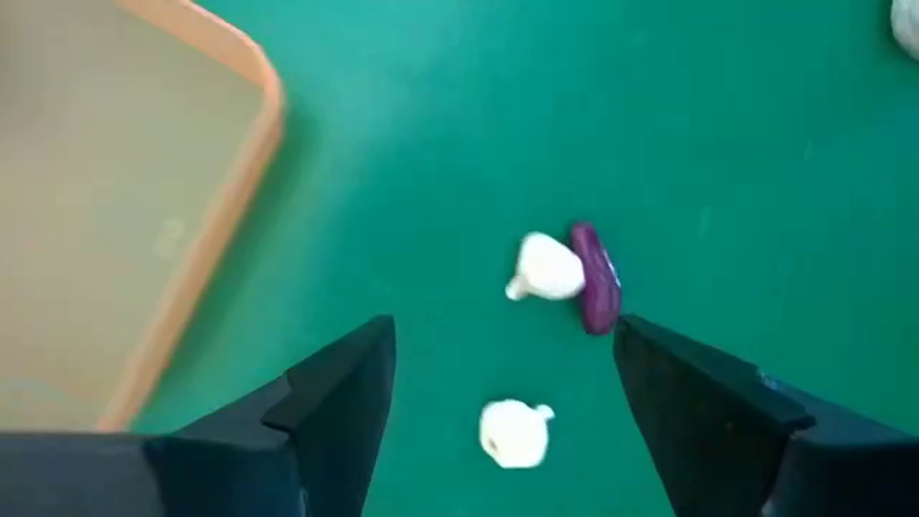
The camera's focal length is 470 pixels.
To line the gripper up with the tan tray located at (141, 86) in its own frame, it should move 146 mm to the left and 59 mm up.
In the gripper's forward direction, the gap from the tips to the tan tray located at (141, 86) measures 110 mm.
